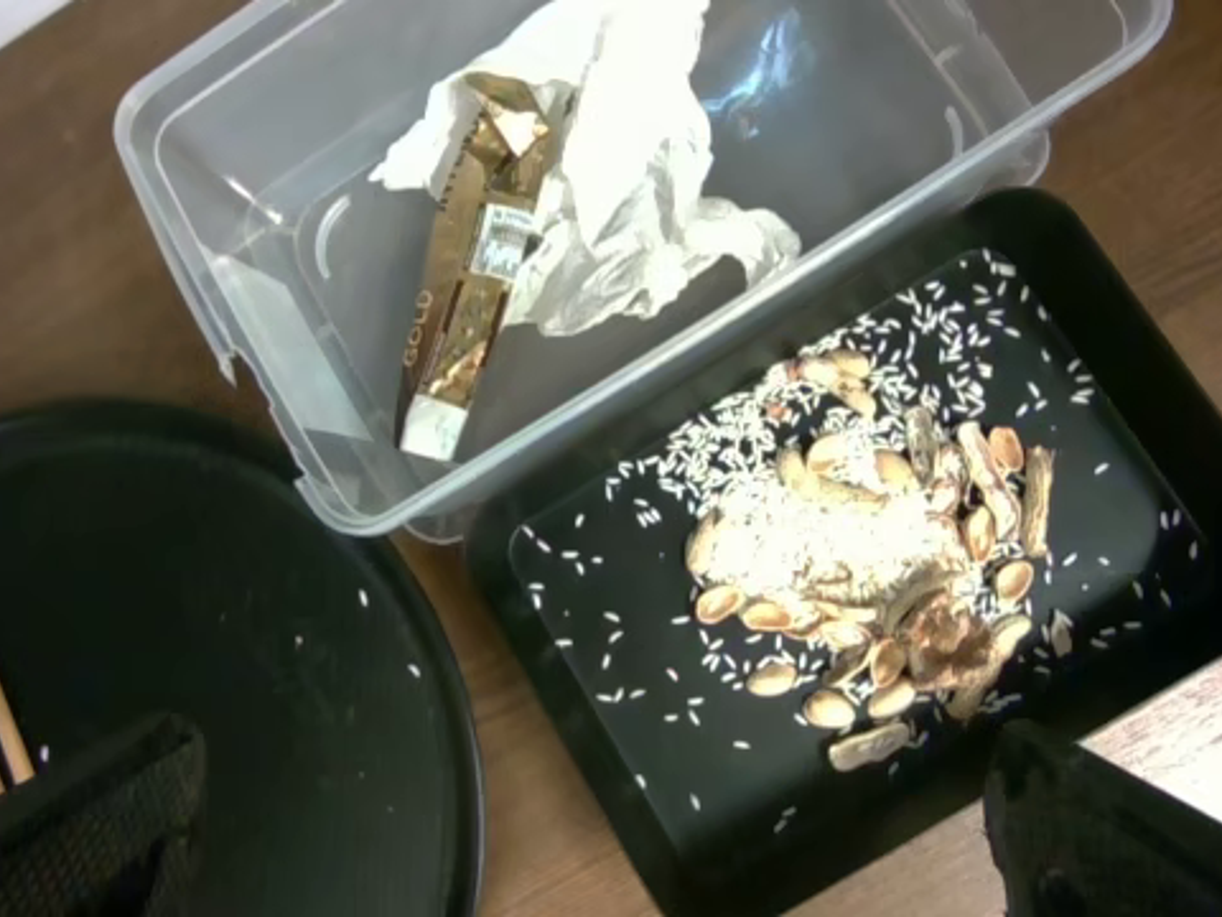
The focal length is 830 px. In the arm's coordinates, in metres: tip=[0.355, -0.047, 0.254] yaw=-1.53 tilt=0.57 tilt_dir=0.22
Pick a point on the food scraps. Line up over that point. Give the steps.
Food scraps: pixel (879, 587)
Where the gripper would land: (663, 619)
Gap right in the image ~ 0.088 m
Gap up in the image ~ 0.013 m
Image right, in the arm's axes = (cos(yaw), sin(yaw)) = (cos(-1.53), sin(-1.53)) = (0.041, -0.999)
Image up, in the arm's axes = (-sin(yaw), cos(yaw)) = (0.999, 0.041)
Move = gap right * image right + gap up * image up = 0.088 * (0.041, -0.999) + 0.013 * (0.999, 0.041) = (0.017, -0.087) m
Goal = tip + move = (0.355, -0.047) + (0.017, -0.087) = (0.372, -0.134) m
Length of the move = sqrt(0.017**2 + (-0.087)**2) = 0.089 m
Already lined up (within 0.02 m)? 0.089 >= 0.02, so no
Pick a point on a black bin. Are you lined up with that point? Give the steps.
Black bin: pixel (1210, 599)
Where the gripper would land: (663, 619)
Gap right in the image ~ 0.216 m
Gap up in the image ~ 0.009 m
Image right, in the arm's axes = (cos(yaw), sin(yaw)) = (cos(-1.53), sin(-1.53)) = (0.041, -0.999)
Image up, in the arm's axes = (-sin(yaw), cos(yaw)) = (0.999, 0.041)
Move = gap right * image right + gap up * image up = 0.216 * (0.041, -0.999) + 0.009 * (0.999, 0.041) = (0.018, -0.215) m
Goal = tip + move = (0.355, -0.047) + (0.018, -0.215) = (0.373, -0.262) m
Length of the move = sqrt(0.018**2 + (-0.215)**2) = 0.216 m
Lined up (within 0.02 m)? 0.216 >= 0.02, so no
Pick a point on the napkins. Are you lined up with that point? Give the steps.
Napkins: pixel (599, 154)
Where the gripper would land: (663, 619)
Gap right in the image ~ -0.024 m
Gap up in the image ~ 0.191 m
Image right, in the arm's axes = (cos(yaw), sin(yaw)) = (cos(-1.53), sin(-1.53)) = (0.041, -0.999)
Image up, in the arm's axes = (-sin(yaw), cos(yaw)) = (0.999, 0.041)
Move = gap right * image right + gap up * image up = -0.024 * (0.041, -0.999) + 0.191 * (0.999, 0.041) = (0.190, 0.032) m
Goal = tip + move = (0.355, -0.047) + (0.190, 0.032) = (0.545, -0.015) m
Length of the move = sqrt(0.190**2 + 0.032**2) = 0.193 m
Lined up (within 0.02 m)? 0.193 >= 0.02, so no
